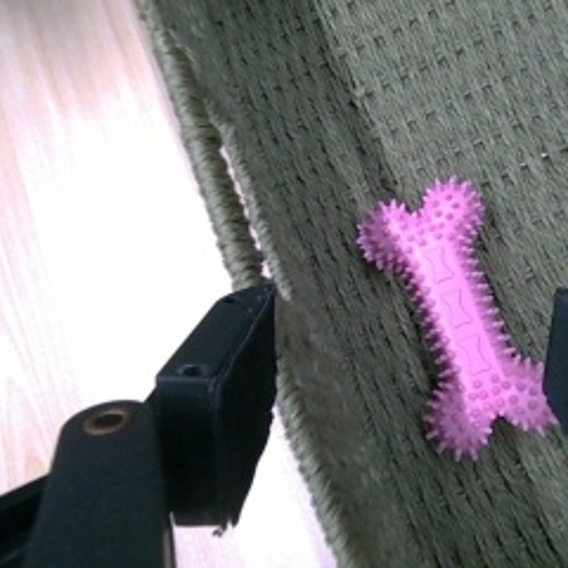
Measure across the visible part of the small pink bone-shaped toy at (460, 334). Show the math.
Physical span ≈ 9.5 cm
Edges: (416, 211), (493, 423)
Apparent span = √((493 - 416)² + (423 - 211)²) = 226 px
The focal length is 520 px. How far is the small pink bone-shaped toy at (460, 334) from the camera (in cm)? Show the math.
Distance from the camera = focal length × physical span / apparent span = 520 × 9.5 / 226 = 21.9 cm
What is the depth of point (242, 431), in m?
0.079
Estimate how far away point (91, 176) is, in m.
0.297
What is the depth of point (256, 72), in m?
0.285
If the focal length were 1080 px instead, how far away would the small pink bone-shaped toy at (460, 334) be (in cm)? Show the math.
Distance from the camera = focal length × physical span / apparent span = 1080 × 9.5 / 226 = 45.4 cm
